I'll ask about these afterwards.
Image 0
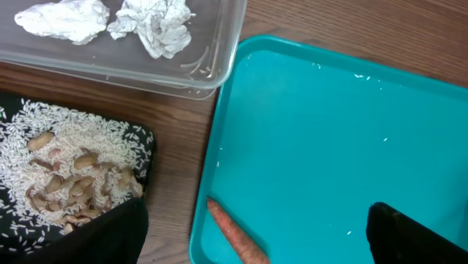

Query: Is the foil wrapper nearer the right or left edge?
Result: left
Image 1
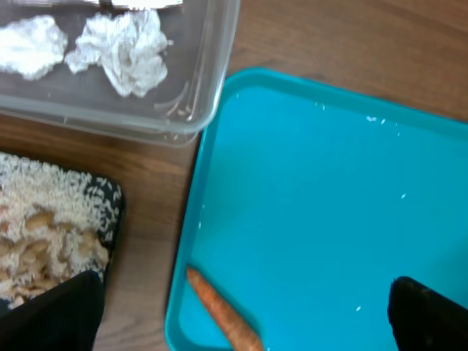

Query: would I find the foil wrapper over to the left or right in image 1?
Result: left
